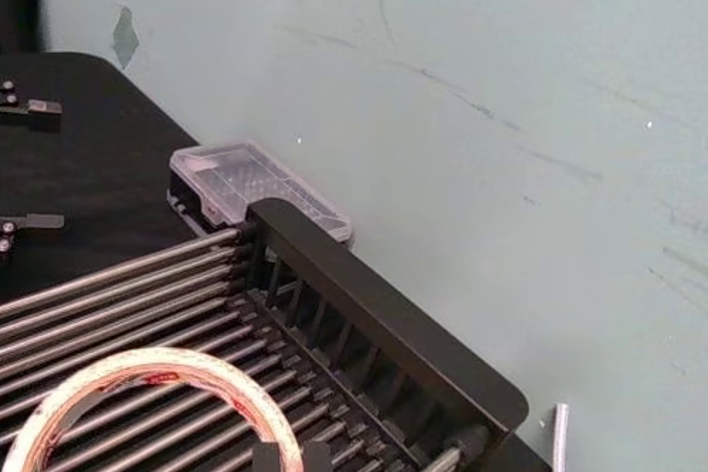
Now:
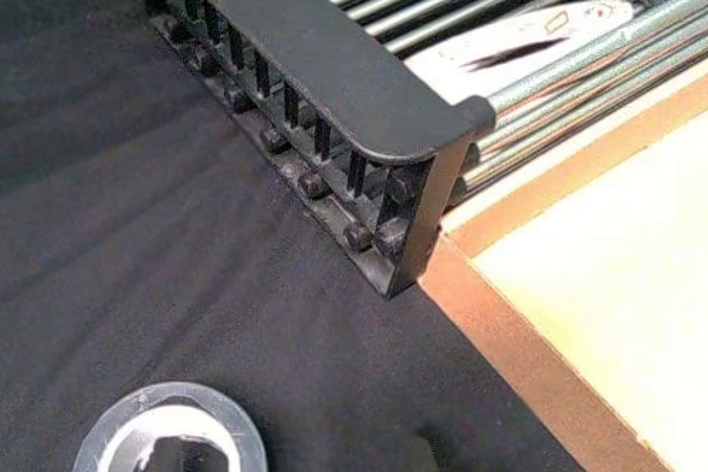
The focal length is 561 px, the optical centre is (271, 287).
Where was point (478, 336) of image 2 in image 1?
out of view
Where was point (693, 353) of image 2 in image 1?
out of view
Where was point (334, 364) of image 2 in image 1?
out of view
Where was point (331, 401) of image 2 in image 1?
out of view
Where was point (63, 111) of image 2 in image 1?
out of view
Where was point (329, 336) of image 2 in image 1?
out of view
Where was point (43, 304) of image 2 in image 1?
out of view
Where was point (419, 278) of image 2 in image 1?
out of view
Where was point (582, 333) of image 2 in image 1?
out of view
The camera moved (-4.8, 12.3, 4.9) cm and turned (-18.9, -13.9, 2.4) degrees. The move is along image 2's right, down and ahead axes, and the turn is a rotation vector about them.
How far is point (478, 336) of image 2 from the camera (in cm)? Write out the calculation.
In image 1: out of view, so can't triangulate
Depth ≈ 20.1 cm
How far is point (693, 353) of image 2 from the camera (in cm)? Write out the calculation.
In image 1: out of view, so can't triangulate
Depth ≈ 19.9 cm
